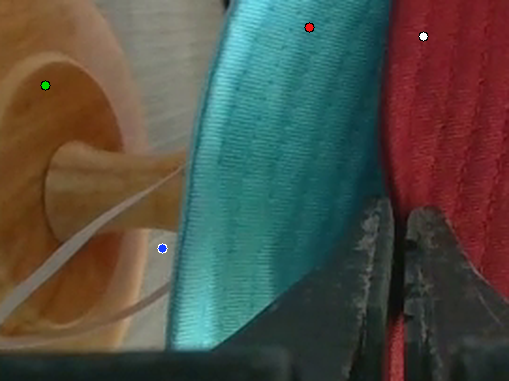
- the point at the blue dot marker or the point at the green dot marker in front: point at the green dot marker
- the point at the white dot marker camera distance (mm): 147
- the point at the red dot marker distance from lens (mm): 144
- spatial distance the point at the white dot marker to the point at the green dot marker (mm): 167
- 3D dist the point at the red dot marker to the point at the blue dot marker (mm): 291
